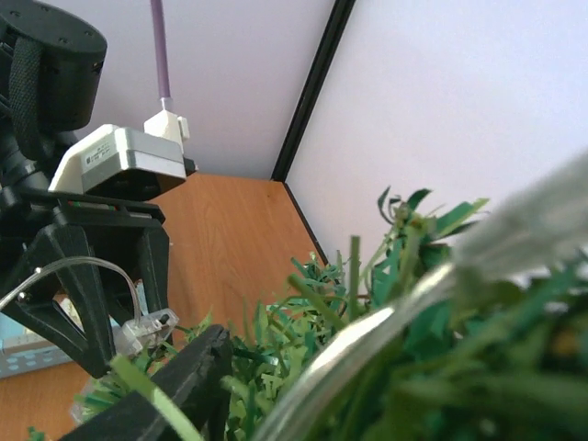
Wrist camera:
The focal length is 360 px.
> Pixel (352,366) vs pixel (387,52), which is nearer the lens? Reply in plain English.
It's pixel (352,366).
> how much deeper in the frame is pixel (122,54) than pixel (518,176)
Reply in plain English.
Something like 10 inches.
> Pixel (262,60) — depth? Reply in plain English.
Maybe 29 inches.
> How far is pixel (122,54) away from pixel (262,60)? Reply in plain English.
10 inches
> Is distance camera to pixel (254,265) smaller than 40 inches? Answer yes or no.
Yes.
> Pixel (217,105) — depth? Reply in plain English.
The depth is 30 inches.
